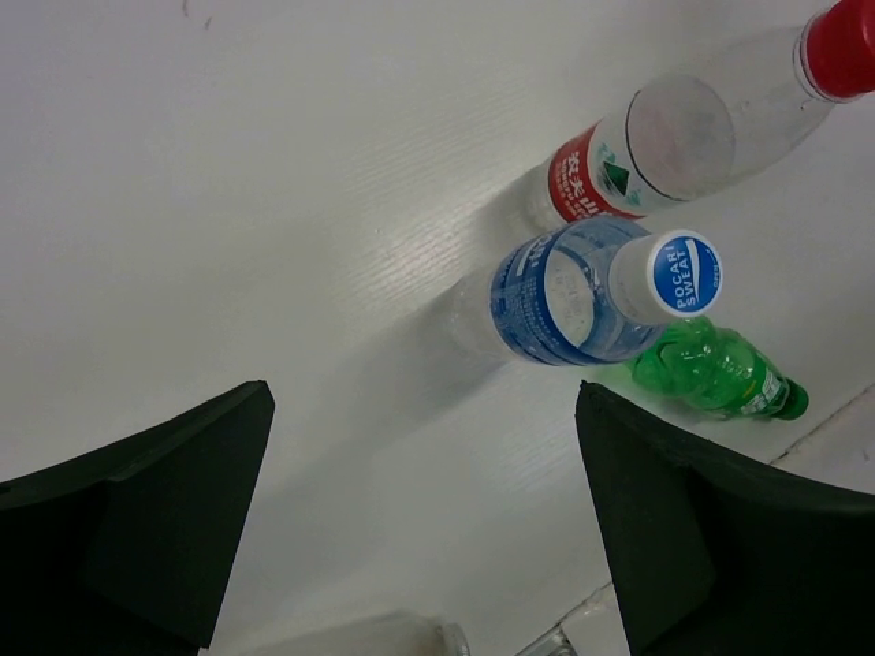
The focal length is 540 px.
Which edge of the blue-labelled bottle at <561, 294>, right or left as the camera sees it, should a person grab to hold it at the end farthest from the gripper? Right
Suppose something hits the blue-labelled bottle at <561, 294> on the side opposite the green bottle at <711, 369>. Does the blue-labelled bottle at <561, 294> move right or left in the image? Right
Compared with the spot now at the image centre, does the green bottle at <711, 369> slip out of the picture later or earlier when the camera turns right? Later
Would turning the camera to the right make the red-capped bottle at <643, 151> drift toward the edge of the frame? No
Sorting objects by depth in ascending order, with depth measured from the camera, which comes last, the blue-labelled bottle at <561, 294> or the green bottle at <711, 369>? The green bottle
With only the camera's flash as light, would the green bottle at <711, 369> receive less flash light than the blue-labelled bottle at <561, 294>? Yes
